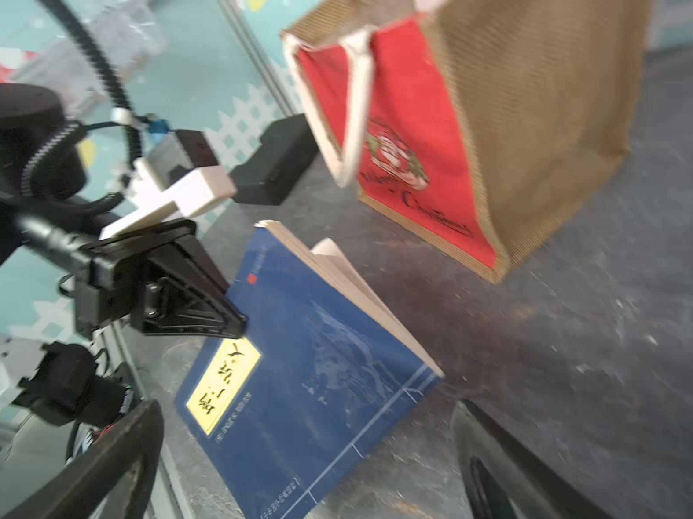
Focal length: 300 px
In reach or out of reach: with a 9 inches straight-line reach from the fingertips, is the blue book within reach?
Yes
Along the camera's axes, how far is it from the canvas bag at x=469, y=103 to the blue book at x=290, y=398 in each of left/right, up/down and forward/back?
Left 4.3 inches, down 6.9 inches, forward 0.5 inches
